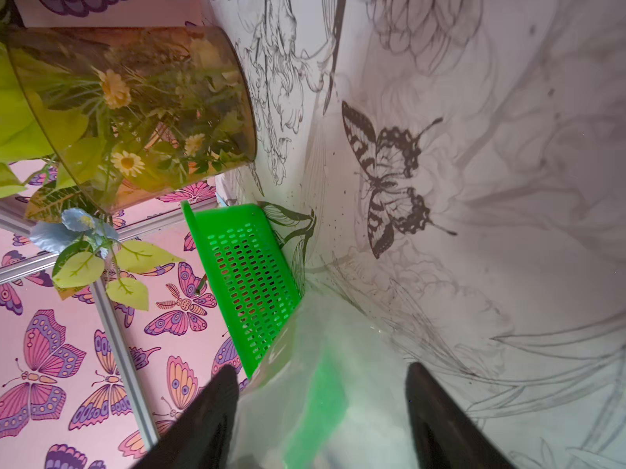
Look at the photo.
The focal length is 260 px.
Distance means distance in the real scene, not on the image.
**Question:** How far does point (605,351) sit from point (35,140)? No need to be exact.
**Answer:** 14 inches

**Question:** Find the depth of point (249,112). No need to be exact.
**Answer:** 11 inches

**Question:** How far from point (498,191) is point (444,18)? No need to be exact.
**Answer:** 2 inches

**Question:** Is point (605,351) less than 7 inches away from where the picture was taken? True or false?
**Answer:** True

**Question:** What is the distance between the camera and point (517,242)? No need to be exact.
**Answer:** 4 inches

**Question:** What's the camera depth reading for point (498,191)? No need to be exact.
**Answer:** 4 inches

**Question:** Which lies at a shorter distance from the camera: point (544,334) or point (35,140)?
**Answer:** Point (544,334)

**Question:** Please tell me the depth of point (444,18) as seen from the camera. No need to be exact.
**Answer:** 3 inches

